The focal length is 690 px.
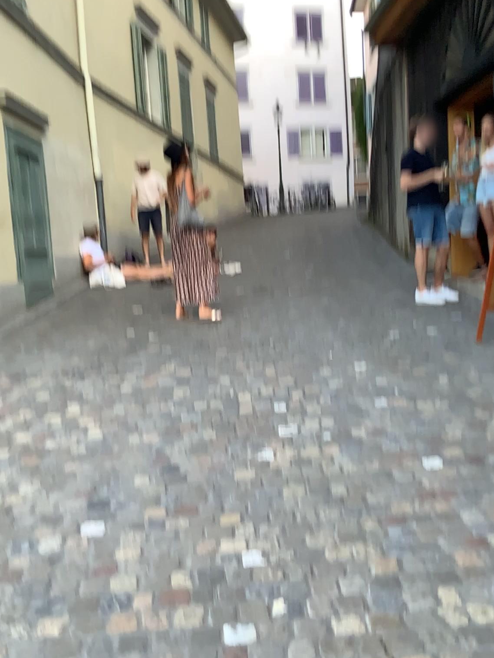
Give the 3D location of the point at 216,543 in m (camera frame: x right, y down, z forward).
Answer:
(-0.11, 0.79, 2.55)

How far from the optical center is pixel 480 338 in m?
4.85

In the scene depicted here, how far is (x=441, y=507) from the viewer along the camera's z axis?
2737 mm

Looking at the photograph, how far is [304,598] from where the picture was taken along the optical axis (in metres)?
2.21

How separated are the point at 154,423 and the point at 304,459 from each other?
92 centimetres

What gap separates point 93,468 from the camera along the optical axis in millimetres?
3242

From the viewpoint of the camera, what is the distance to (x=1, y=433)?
3.72 metres

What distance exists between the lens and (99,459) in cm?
335

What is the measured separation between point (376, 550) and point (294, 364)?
2.12 metres

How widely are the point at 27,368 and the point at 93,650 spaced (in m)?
2.85

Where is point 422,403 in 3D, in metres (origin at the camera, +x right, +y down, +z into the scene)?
(0.96, 0.41, 3.84)

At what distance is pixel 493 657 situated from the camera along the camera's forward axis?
1.91 m

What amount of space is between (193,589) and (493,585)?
37.9 inches

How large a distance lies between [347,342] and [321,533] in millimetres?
2486

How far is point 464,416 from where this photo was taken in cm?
365

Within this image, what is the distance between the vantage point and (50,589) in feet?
7.57

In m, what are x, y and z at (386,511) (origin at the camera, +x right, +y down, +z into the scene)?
(0.55, 0.72, 2.74)
